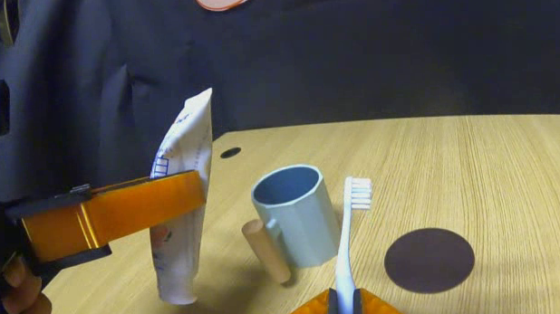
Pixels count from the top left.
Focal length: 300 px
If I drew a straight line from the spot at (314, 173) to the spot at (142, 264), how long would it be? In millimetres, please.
333

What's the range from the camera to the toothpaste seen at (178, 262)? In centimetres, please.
20.7

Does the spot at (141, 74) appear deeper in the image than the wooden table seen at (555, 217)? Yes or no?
yes

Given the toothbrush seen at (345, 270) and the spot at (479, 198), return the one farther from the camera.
spot at (479, 198)

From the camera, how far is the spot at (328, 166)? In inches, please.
20.3

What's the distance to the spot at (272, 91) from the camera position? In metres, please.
0.733

